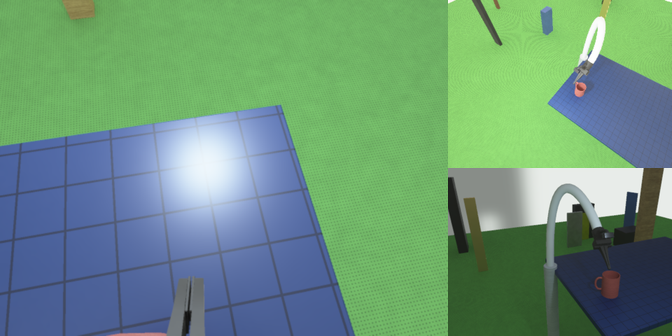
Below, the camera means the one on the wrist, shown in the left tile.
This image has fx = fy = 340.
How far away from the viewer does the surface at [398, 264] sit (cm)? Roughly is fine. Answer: 115 cm
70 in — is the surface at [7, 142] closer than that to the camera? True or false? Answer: true
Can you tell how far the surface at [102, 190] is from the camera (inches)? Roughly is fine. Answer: 13 in
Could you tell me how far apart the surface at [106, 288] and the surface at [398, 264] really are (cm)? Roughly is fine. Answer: 112 cm
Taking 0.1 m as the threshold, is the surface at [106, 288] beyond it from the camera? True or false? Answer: true
